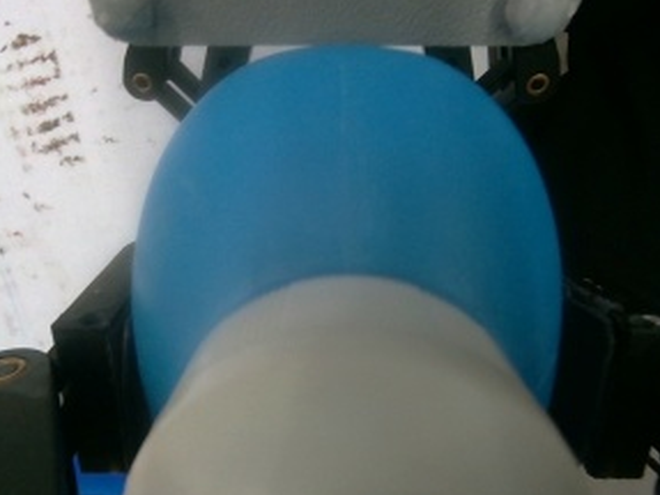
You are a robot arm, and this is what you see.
camera depth of point (x=403, y=240) = 0.068 m.
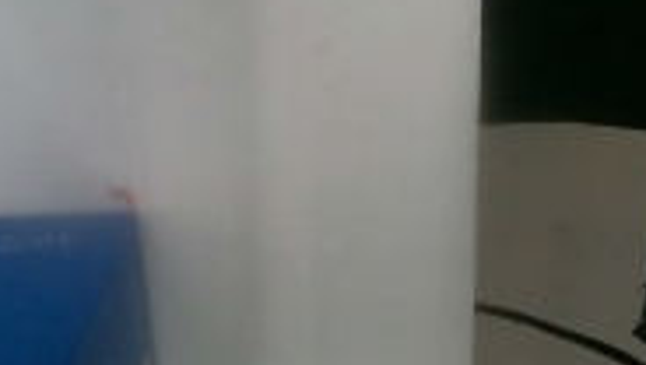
camera depth of point (x=208, y=349) = 0.343 m.
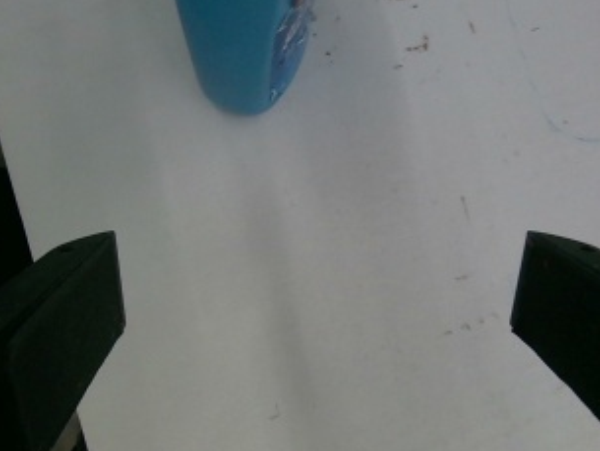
camera depth of point (x=225, y=113) = 0.237 m.
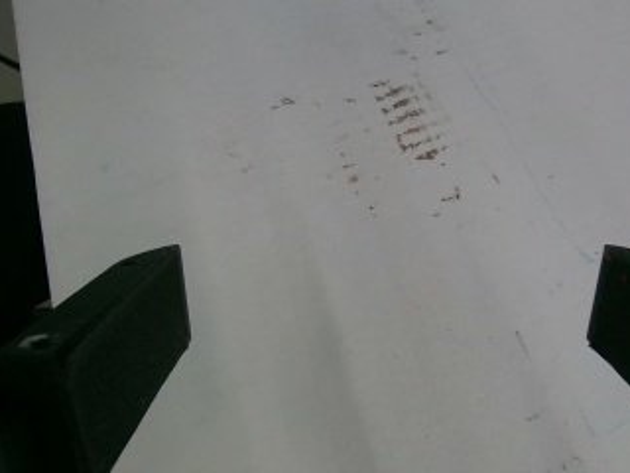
camera depth of point (x=166, y=158) = 0.280 m.
